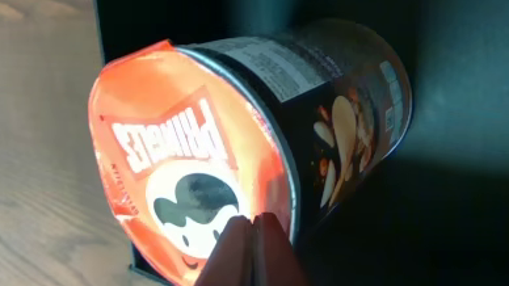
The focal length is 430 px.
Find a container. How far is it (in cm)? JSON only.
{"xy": [245, 125], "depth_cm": 9.8}
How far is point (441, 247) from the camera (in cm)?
17.8
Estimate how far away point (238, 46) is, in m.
0.117
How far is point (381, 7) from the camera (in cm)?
17.2
